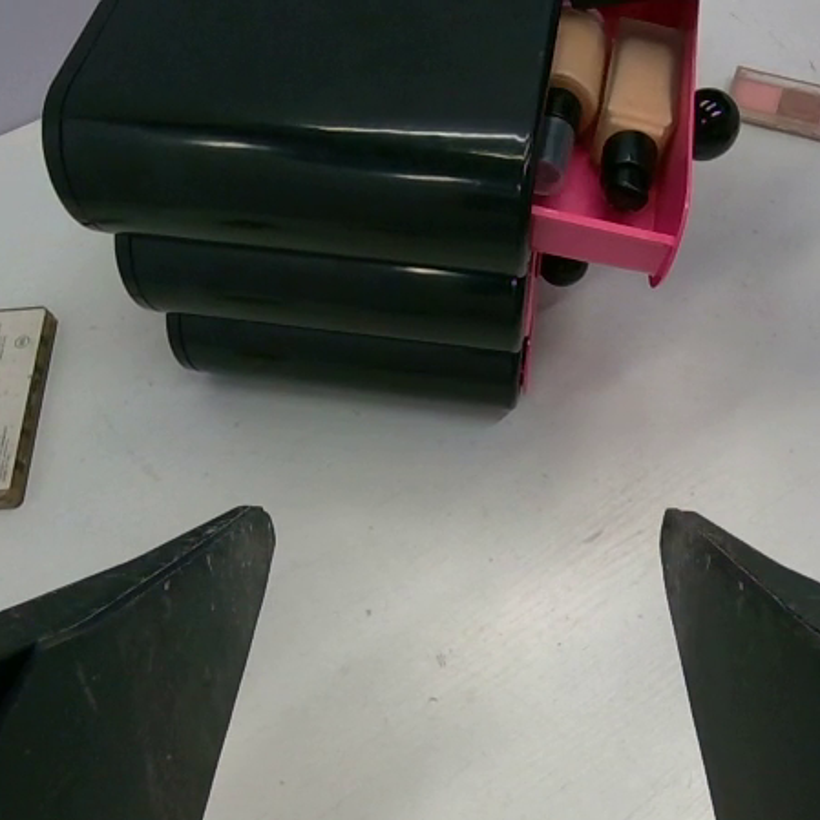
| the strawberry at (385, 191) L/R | Not visible. |
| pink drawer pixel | (621, 227) |
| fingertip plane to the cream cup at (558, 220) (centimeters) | Can't see any cream cup. |
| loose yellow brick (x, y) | No loose yellow brick in this image. |
